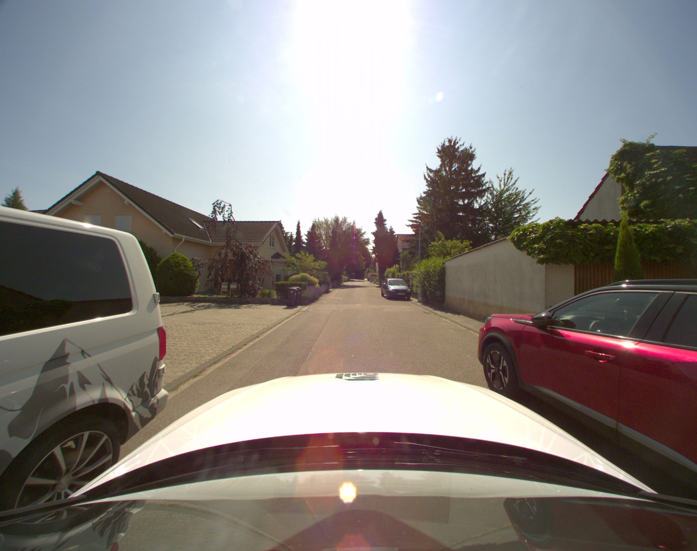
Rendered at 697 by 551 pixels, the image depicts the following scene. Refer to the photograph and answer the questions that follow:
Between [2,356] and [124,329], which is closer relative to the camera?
[2,356]

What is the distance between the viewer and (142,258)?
2186mm

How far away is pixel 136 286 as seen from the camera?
2.07 meters

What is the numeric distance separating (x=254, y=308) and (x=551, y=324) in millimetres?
11945

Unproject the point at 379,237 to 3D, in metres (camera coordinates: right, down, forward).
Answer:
(4.42, -6.10, 44.49)

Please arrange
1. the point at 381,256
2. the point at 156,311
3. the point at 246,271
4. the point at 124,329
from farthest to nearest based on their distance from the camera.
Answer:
the point at 381,256 > the point at 246,271 > the point at 156,311 > the point at 124,329

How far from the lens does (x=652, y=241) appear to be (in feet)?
17.3

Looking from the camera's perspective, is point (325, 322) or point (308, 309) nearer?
point (325, 322)

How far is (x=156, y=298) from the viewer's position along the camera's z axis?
2233 millimetres

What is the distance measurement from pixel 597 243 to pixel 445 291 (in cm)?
738

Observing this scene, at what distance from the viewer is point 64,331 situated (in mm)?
1517

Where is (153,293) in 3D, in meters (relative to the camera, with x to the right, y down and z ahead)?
(-1.71, 0.17, 2.23)

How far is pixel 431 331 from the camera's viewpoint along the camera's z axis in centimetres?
719

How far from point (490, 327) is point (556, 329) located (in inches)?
40.1

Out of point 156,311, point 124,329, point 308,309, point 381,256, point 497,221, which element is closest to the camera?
point 124,329

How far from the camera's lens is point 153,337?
7.15 feet

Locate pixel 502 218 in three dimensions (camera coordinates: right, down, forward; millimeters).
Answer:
(16678, -6126, 29185)

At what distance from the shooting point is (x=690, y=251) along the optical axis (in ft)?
17.0

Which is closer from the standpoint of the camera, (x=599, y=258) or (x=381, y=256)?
(x=599, y=258)

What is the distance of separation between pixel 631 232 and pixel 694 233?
3.49ft

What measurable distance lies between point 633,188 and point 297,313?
11.7 meters

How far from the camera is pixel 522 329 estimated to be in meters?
3.05

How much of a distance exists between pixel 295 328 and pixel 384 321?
293 cm
